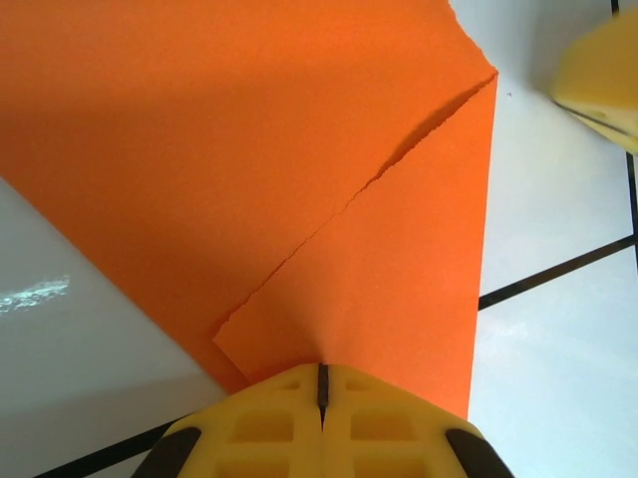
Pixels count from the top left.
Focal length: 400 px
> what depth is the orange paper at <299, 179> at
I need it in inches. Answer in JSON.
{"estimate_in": 3.6}
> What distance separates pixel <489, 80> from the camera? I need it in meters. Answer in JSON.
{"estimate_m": 0.112}
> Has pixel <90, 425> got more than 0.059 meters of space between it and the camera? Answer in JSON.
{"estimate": true}
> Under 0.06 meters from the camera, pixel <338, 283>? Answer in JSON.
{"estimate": false}
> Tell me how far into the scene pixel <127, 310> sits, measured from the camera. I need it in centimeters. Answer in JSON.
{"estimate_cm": 7.8}
